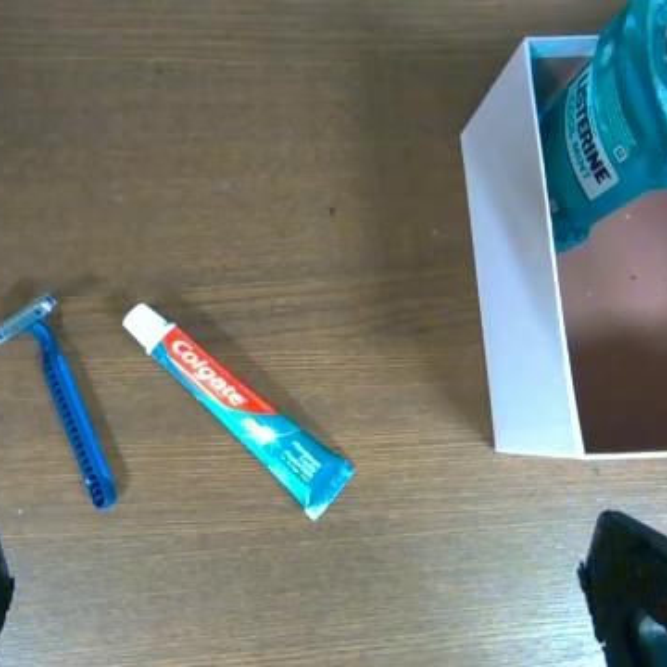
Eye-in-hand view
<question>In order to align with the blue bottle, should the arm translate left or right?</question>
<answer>right</answer>
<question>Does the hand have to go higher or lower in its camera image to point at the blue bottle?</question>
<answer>up</answer>
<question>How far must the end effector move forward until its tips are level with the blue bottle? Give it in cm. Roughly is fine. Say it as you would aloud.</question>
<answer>eighteen centimetres</answer>
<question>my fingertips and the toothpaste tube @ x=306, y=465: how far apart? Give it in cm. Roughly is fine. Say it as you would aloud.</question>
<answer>twenty-two centimetres</answer>
